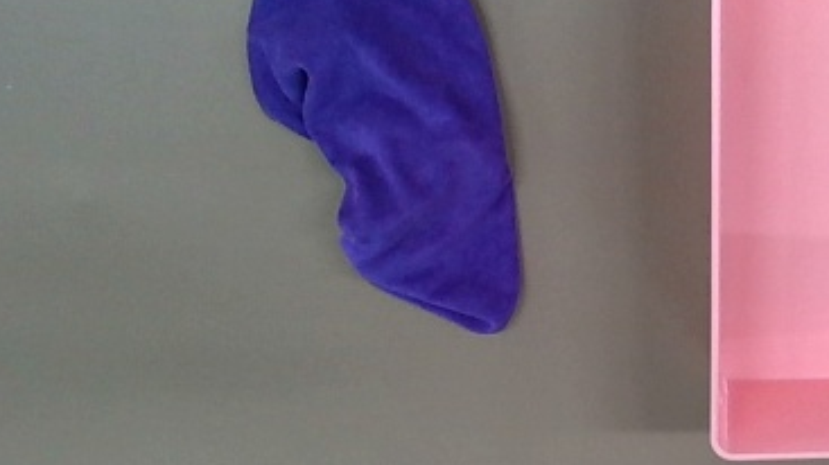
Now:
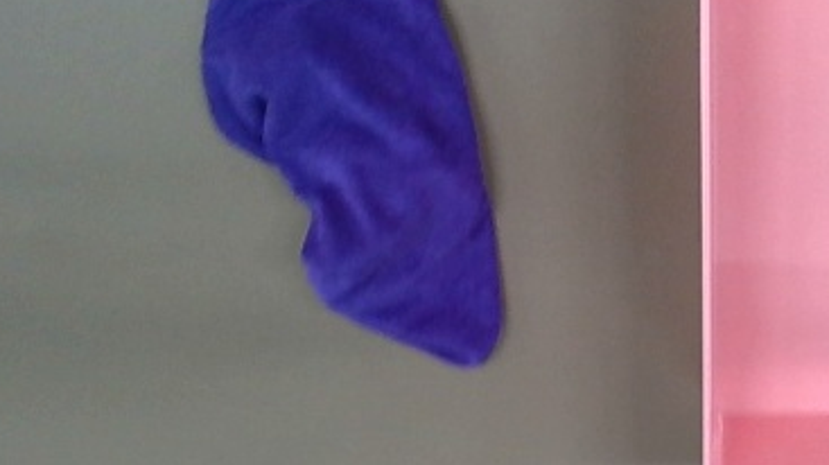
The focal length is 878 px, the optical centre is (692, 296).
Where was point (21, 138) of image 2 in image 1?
[76, 113]
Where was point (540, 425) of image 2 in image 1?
[555, 391]
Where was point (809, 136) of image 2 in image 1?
[809, 115]
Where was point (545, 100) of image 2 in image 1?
[565, 80]
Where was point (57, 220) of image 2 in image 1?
[105, 190]
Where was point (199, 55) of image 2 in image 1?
[245, 36]
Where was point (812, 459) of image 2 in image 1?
[811, 417]
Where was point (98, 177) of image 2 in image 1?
[145, 150]
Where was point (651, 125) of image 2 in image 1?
[663, 104]
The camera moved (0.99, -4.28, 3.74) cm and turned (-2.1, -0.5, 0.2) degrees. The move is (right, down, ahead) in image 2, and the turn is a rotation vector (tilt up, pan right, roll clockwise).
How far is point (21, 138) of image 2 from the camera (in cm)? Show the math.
In image 1: (76, 113)
Lens distortion: too large to triangulate
Depth: about 52.2 cm
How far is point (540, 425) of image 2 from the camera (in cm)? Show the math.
In image 1: (555, 391)
Lens distortion: small
Corrected for the turn = (555, 391) rotated by (2.1, 0.5, -0.2) degrees = (564, 359)
Disparity in y = 359 - 425 = -66 px
Pixels from centre = 359 - 296 = 63 px
Depth = (focal length * move down - pixels from centre * move ahead) / disparity = (878 * (-4.28) - 63 * 3.74) / (-66) = (-3757.84 - 235.62) / (-66) = -3993.46 / (-66) = 60.5 cm
